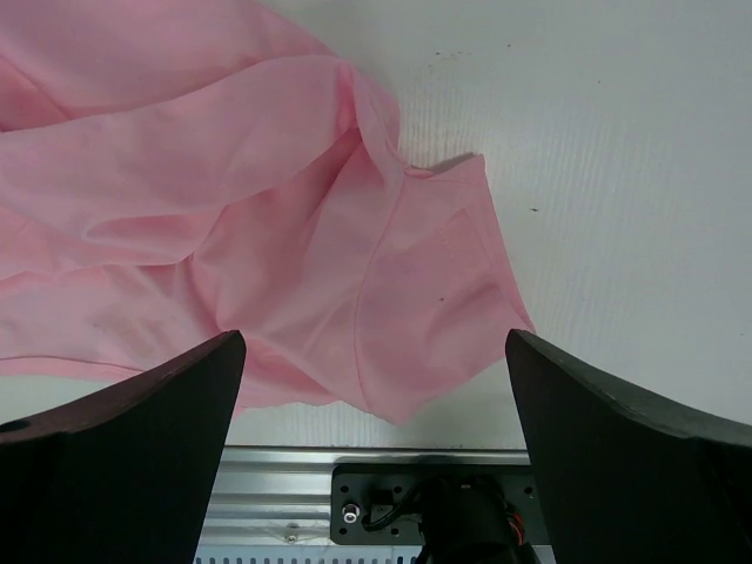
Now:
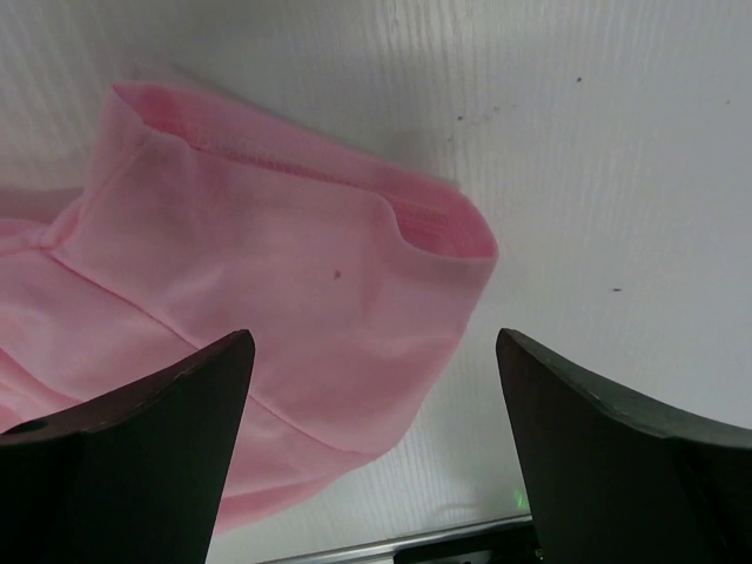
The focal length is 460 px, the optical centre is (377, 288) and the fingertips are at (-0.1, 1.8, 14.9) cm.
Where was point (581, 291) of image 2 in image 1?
[509, 205]
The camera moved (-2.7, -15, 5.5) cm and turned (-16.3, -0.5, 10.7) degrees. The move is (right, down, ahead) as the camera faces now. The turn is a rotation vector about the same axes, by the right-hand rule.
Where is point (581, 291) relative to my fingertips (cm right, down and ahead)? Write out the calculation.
In image 1: (509, 205)
Lens distortion: small
Corrected for the turn = (509, 205) rotated by (16.3, 0.5, -10.7) degrees = (495, 31)
Disparity in y = 31 − 291 = -260 px
Pixels from centre = 31 − 288 = -257 px
Depth = (focal length × move down − pixels from centre × move ahead) ÷ disparity = (460 × (-15) − (-257) × 5.5) ÷ (-260) = (-6900 − (-1413.5)) ÷ (-260) = -5486.5 ÷ (-260) = 21.1 cm
Right of the camera = (x − centre x) × depth ÷ focal length = (581 − 377) × 21.1 ÷ 460 = 9.4 cm
Down from the camera = (y − centre y) × depth ÷ focal length = (291 − 288) × 21.1 ÷ 460 = 0.1 cm
From the fingertips = (right, down, depth) − fingertips = (9.4, 0.1, 21.1) − (-0.1, 1.8, 14.9) = (9.5, -1.7, 6.2) cm
If I closed now, would that point be between the fingertips? no
